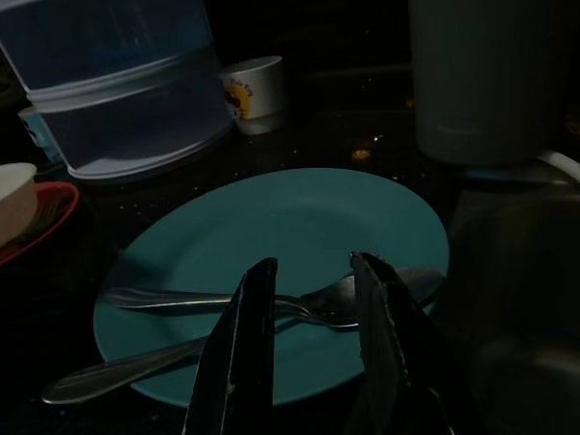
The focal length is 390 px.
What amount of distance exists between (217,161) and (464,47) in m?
0.281

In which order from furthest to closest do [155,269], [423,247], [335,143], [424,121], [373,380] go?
[335,143] → [424,121] → [155,269] → [423,247] → [373,380]

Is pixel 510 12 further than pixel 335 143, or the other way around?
pixel 335 143

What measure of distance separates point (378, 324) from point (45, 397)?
16.7 cm

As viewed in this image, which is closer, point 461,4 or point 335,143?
point 461,4

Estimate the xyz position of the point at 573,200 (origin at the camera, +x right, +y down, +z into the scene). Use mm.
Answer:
(230, -14, 316)

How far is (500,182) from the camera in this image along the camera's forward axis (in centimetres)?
34.4

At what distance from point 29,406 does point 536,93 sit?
37.9 cm

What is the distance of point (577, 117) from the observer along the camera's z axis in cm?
33.3

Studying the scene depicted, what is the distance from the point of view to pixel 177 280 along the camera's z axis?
0.266 m

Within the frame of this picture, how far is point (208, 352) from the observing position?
0.075m

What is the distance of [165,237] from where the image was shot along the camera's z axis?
301mm

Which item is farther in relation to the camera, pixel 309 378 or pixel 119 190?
pixel 119 190

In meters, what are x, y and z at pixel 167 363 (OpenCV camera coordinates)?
(-0.059, 0.070, 0.186)

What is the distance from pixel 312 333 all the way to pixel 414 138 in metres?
0.267

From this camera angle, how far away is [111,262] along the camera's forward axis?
0.306 m

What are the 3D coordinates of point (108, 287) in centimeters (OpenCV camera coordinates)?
(-12.0, 4.6, 25.5)

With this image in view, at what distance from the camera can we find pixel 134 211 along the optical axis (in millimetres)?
381

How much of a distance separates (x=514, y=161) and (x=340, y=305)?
21.1 centimetres

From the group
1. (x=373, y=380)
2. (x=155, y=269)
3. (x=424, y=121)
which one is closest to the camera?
(x=373, y=380)

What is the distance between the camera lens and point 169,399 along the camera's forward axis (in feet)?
0.564

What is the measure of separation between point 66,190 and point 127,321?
26.1cm

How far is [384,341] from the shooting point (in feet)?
0.253
